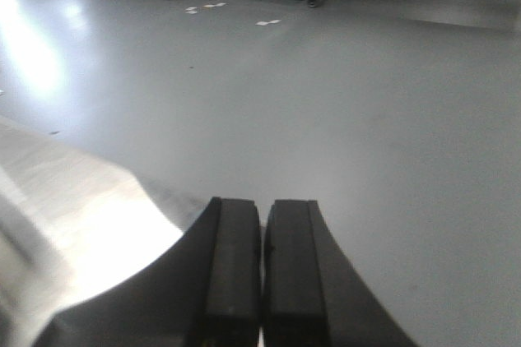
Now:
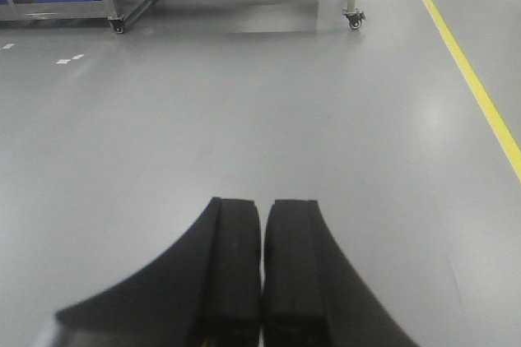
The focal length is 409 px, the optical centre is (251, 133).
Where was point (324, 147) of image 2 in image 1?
[426, 133]
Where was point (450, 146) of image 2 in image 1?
out of view
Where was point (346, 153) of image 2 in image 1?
[448, 141]
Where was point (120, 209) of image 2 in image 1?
[227, 156]
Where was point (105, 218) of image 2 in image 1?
[214, 161]
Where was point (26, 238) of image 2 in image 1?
[151, 165]
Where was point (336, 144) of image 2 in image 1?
[439, 131]
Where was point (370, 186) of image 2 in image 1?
[468, 175]
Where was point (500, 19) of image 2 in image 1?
out of view
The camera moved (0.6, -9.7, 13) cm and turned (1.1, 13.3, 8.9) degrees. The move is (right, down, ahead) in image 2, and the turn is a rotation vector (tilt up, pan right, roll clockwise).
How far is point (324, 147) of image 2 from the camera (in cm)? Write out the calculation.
Match in image 1: (426, 133)
Lens distortion: small
Corrected for the turn = (426, 133) rotated by (-1.1, -13.3, -8.9) degrees = (321, 122)
Shift in y = 122 - 147 = -25 px
Pixels from centre = 122 - 133 = -11 px
Depth = (focal length * move down - pixels from centre * move ahead) / shift = (409 * (-9.7) - (-11) * 13) / (-25) = (-3967.3 - (-143)) / (-25) = -3824.3 / (-25) = 153.0 cm
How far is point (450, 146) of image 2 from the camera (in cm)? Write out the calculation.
Match in image 1: out of view, so can't triangulate
Depth ~ 146.3 cm
